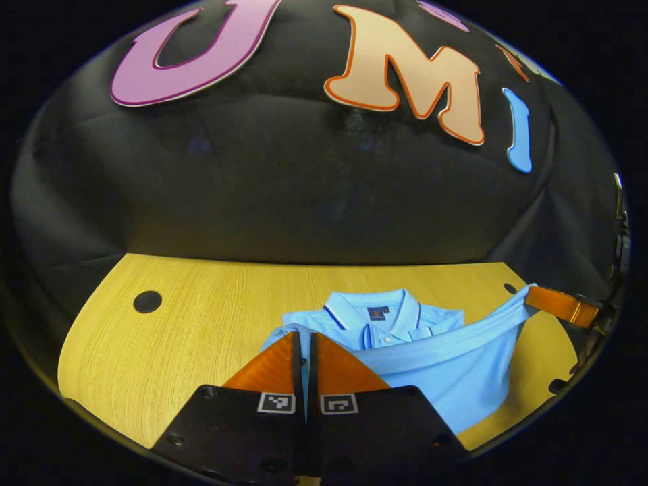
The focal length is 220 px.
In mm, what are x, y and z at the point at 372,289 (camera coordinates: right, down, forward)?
(89, 94, 376)

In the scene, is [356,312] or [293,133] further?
[356,312]

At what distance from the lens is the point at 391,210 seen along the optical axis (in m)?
0.358

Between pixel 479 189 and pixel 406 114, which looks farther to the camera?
pixel 479 189

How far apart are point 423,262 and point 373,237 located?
16.7 centimetres

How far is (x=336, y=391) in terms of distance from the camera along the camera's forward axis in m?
0.071

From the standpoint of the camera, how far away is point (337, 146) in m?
0.278

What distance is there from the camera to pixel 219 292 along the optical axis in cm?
30.2

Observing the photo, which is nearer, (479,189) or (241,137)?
(241,137)

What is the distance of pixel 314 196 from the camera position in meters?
0.316

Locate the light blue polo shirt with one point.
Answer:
(451, 374)

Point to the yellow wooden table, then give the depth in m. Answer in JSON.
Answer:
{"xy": [181, 345], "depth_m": 0.201}

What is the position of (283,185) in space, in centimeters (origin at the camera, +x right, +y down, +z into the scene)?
(-5.7, -9.3, 29.5)

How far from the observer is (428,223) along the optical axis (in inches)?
15.39

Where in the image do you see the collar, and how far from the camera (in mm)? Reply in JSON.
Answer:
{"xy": [376, 306], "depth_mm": 331}

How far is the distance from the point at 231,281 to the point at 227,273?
25 mm

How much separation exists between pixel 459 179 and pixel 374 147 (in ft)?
0.643

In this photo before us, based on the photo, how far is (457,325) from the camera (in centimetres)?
28.2

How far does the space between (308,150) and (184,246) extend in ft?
0.879

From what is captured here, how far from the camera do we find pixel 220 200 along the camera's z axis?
0.934ft
